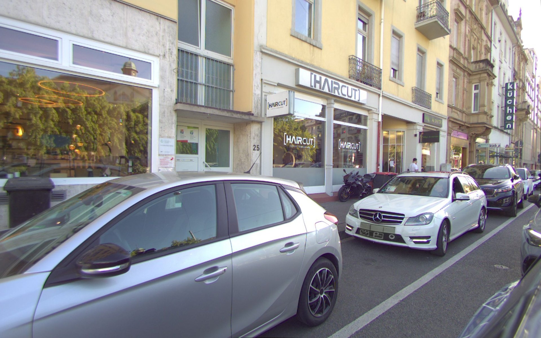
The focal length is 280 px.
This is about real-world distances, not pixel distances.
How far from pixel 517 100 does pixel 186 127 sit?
1717 inches

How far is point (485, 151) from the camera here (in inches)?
1004

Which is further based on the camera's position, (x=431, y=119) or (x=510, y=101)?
(x=510, y=101)

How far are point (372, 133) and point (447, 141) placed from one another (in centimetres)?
931

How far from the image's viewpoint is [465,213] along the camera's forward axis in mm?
5576

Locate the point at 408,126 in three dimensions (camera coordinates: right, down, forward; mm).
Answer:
(7782, -2084, 15402)

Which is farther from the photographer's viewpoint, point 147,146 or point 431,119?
point 431,119

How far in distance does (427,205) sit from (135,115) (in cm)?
721

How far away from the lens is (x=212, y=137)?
945 centimetres

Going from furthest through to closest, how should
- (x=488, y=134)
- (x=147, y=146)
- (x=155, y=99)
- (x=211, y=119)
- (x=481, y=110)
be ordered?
(x=488, y=134)
(x=481, y=110)
(x=211, y=119)
(x=147, y=146)
(x=155, y=99)

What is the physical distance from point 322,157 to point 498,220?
5.44 m

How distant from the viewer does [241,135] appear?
8.06 meters

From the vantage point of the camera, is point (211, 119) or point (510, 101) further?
point (510, 101)

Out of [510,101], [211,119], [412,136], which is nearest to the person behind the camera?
[211,119]

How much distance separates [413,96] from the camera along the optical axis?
47.6ft

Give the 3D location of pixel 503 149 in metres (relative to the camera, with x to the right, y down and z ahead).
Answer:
(24.79, -1.60, 29.36)

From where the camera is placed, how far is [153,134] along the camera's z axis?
602cm

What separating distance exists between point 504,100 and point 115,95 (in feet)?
120

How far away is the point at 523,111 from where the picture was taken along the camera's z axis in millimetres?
35361

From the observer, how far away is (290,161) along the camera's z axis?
14.3 metres

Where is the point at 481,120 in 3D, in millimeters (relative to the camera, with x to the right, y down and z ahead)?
(15888, -3227, 20679)

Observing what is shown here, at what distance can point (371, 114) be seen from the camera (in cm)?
1207

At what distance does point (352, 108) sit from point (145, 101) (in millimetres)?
7835
